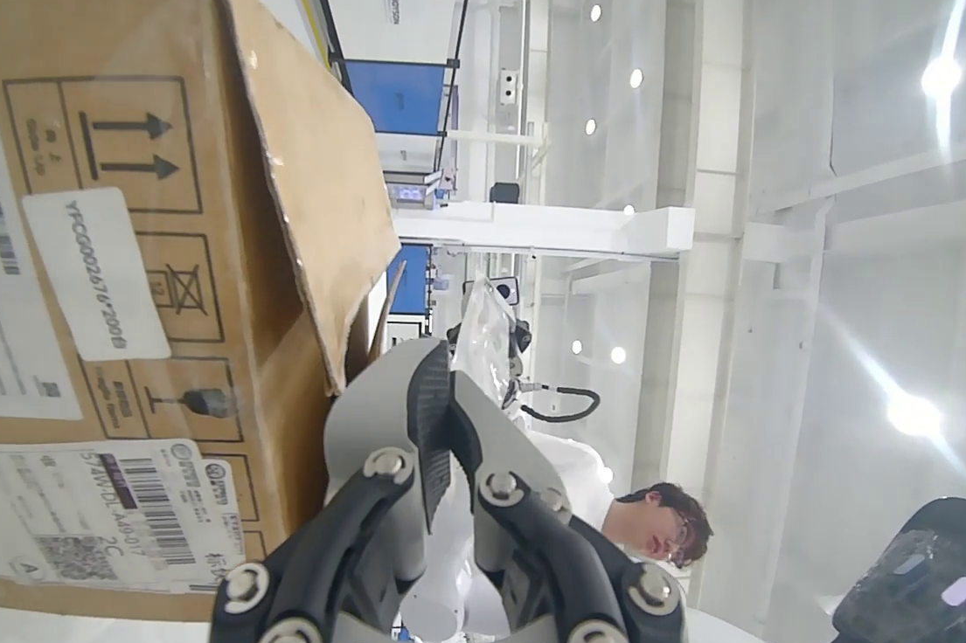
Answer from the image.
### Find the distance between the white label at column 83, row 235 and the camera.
11.1 centimetres

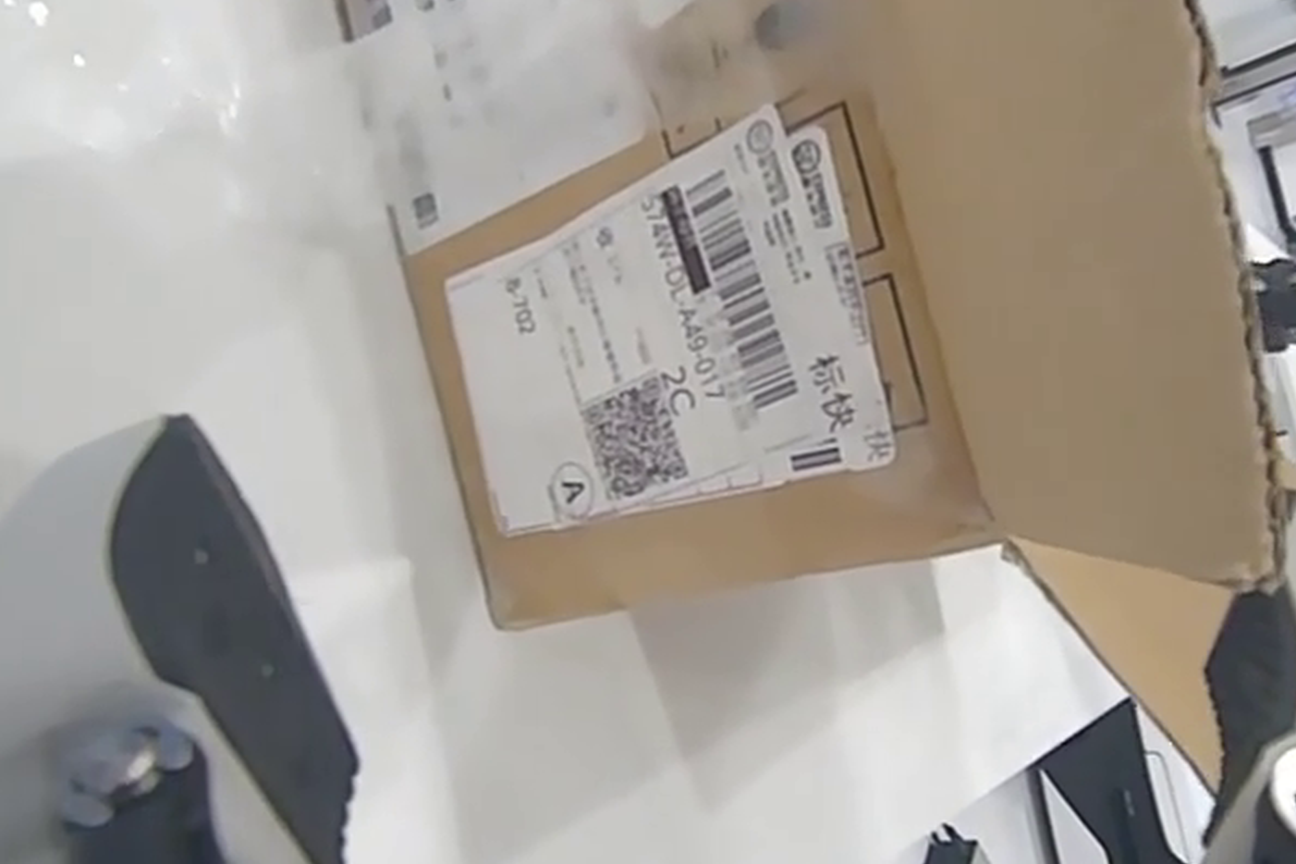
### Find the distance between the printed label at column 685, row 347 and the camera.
24.9 centimetres

